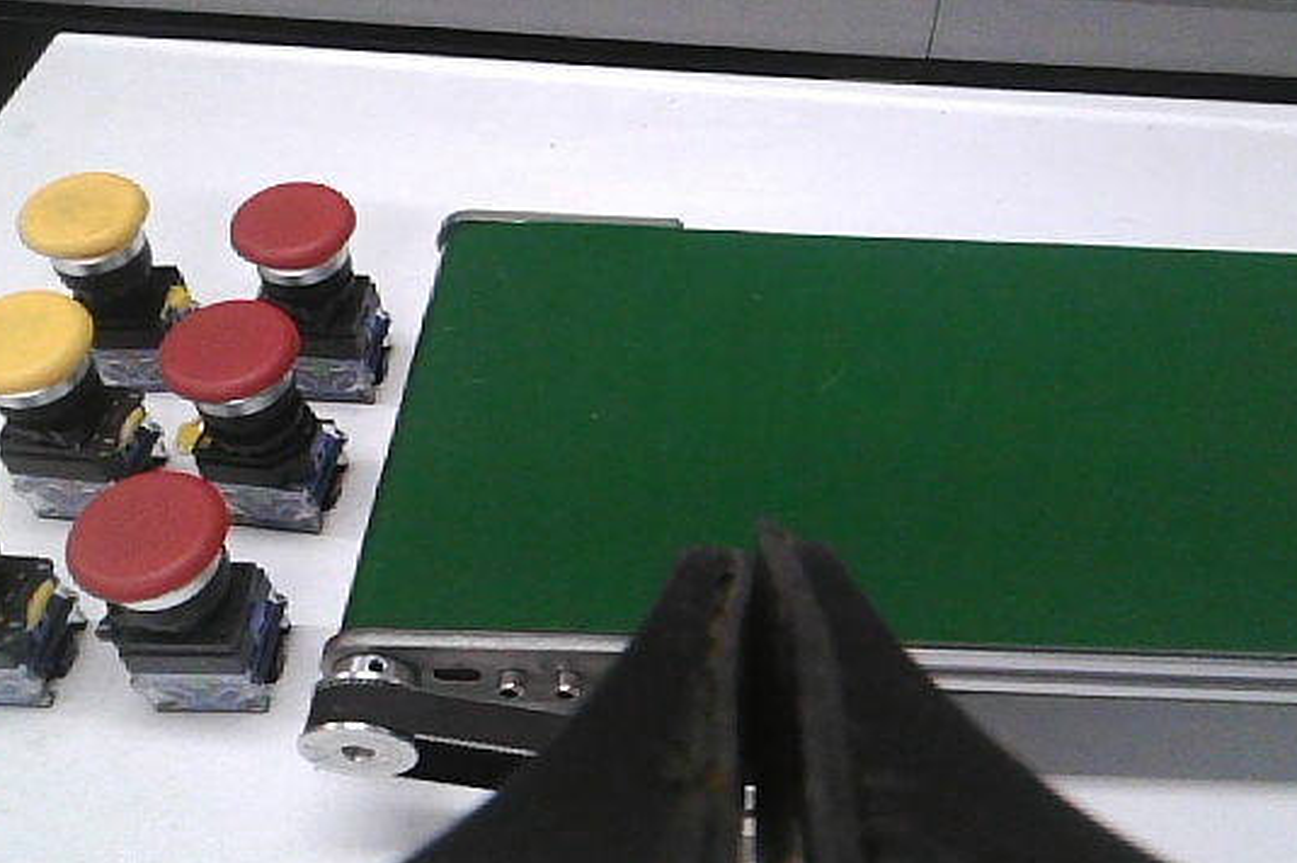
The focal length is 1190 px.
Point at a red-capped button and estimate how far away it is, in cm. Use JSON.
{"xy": [149, 536], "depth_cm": 29.8}
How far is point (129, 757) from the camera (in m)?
0.335
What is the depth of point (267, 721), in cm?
34.5
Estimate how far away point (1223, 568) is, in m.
0.313
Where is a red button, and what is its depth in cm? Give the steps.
Pixel: (294, 224)
Edges: (231, 226), (352, 226)
Size in the image = 352 − 231 = 121 px
Physical size ≈ 3.7 cm
Depth = focal length × physical size ÷ size in the image = 1190 × 3.7 ÷ 121 = 36.4 cm
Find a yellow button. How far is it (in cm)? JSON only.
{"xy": [83, 216], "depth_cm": 37.1}
